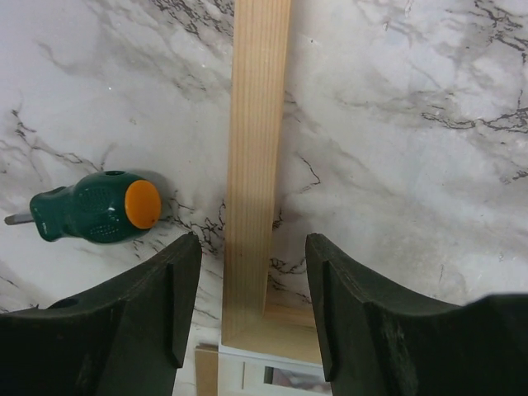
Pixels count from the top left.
Prompt: How wide is the green-handled screwdriver, for grasping purposes in mm? No need to be exact. Write numbers in words.
Response: twenty-six millimetres

Prompt: depth from camera for the green-handled screwdriver
Measure in mm. No need to be exact. Write numbers in words.
Response: one hundred thirty-four millimetres

Prompt: The green-handled screwdriver — how long is it in mm? No need to be exact. Write numbers in words.
Response: sixty-two millimetres

